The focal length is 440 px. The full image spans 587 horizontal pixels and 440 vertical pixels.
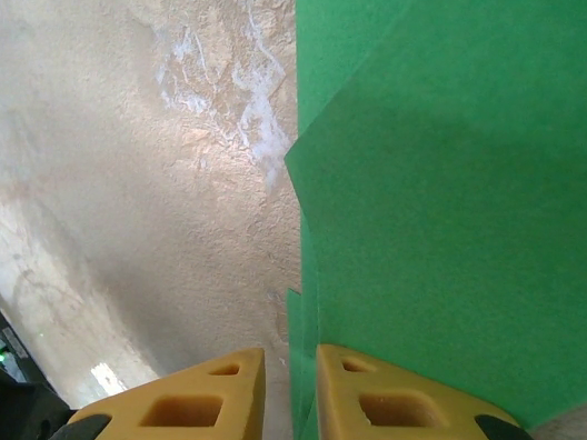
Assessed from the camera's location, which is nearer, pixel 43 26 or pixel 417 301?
pixel 417 301

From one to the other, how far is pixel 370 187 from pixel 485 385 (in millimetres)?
35

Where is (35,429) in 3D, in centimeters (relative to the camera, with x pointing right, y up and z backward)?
(-7.5, -6.1, -12.7)

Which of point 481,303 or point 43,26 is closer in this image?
point 481,303

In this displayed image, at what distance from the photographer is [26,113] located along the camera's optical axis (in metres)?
0.17

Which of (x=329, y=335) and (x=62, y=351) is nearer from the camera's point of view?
(x=329, y=335)

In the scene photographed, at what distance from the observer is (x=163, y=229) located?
125 millimetres

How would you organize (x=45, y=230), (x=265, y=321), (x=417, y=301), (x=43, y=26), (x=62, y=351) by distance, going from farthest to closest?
(x=62, y=351) > (x=45, y=230) > (x=43, y=26) > (x=265, y=321) > (x=417, y=301)

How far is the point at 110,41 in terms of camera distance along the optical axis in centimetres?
10.8

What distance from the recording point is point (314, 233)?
0.08 m

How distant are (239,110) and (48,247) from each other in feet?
0.59

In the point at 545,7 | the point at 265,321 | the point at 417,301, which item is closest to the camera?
the point at 545,7

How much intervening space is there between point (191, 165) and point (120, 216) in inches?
2.07

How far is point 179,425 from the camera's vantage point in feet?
0.24

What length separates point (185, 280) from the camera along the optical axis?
127 mm

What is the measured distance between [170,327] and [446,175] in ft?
0.38

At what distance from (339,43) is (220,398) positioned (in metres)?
0.06

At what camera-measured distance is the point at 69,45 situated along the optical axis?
0.409ft

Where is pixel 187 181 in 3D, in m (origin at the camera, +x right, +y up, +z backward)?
(-0.026, 0.009, -0.107)

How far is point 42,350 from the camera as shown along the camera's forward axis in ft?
1.11

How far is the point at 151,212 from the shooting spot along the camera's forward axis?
12.6 cm

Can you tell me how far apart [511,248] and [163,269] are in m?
0.10

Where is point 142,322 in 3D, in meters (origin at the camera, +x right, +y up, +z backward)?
(-0.056, -0.038, -0.163)
